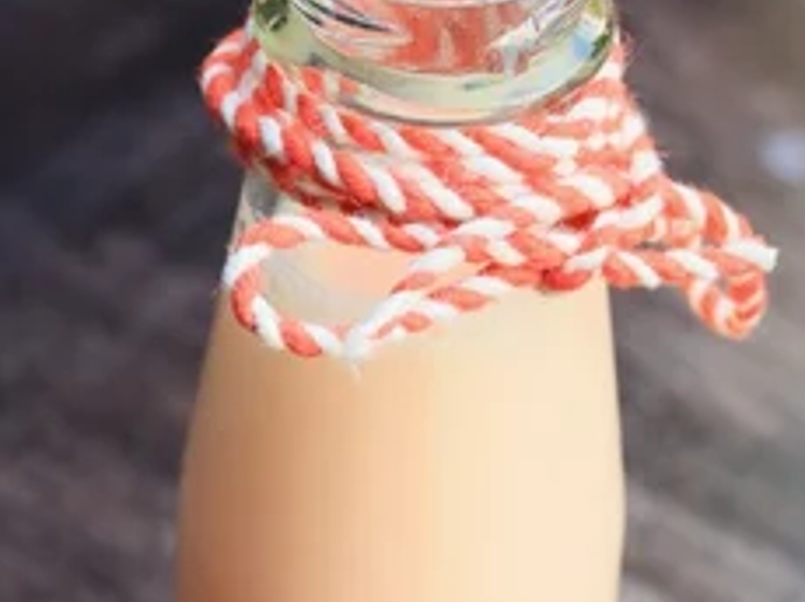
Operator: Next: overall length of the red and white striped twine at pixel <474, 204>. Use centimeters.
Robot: 7.5
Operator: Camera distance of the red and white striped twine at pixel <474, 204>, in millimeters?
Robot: 685
